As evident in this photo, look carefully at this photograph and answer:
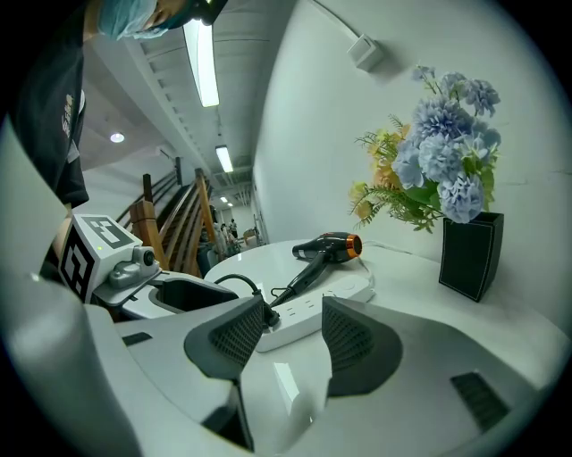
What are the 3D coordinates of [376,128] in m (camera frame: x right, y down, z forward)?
(0.257, -0.300, 0.298)

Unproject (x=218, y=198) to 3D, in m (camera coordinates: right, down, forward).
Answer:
(-2.260, -1.053, 3.995)

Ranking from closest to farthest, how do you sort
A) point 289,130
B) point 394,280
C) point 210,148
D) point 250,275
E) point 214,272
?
1. point 394,280
2. point 250,275
3. point 214,272
4. point 289,130
5. point 210,148

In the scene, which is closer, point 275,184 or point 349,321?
point 349,321

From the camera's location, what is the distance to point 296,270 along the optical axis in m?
0.41

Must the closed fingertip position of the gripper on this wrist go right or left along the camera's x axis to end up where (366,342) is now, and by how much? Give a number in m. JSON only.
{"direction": "right", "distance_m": 0.049}

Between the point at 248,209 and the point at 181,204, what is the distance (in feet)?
8.84

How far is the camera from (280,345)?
6.09 inches

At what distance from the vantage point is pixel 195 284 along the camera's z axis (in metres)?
0.14

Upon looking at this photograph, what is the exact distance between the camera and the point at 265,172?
197.6 cm

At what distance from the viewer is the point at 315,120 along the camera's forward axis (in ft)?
1.78

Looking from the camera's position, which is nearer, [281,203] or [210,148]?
[281,203]

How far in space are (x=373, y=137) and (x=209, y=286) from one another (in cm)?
35.6

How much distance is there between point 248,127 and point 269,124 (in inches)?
53.76

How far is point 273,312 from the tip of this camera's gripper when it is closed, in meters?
0.09

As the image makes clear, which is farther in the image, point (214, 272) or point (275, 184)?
point (275, 184)

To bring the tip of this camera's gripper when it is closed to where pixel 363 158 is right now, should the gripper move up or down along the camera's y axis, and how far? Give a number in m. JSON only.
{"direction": "up", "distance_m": 0.296}

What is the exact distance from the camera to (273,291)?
0.31m

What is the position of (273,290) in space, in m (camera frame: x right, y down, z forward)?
(-0.037, 0.146, 0.316)

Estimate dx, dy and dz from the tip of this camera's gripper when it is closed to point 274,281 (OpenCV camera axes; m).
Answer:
(-0.033, 0.089, 0.261)

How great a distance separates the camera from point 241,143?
265.4cm

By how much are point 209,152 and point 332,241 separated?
139.10 inches

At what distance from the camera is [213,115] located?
1.58 meters

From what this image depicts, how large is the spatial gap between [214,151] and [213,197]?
65.61 inches

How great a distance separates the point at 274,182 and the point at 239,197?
9.778 ft

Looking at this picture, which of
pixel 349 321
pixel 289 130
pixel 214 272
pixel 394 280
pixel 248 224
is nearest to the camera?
pixel 349 321

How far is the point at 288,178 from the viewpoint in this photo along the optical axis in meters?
1.14
